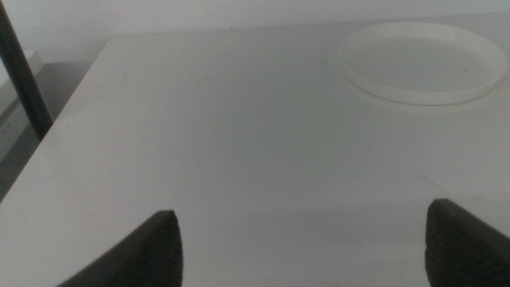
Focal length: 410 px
What is the depth gap between the gripper fingertips and the white bowl at (421,61), along the approach direction only?
roughly 16.0 inches
What's the horizontal offset of the white bowl at (421,61) from the tool tip in this view?
right by 6.1 inches
